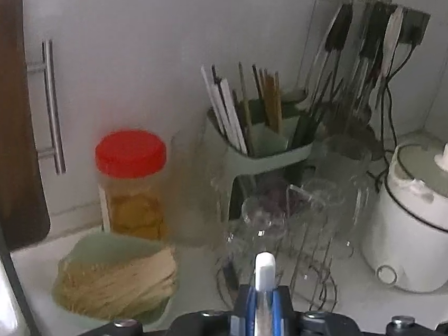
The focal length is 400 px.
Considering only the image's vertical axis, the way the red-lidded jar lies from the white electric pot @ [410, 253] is up.
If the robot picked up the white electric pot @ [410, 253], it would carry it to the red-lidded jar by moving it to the left in the frame.
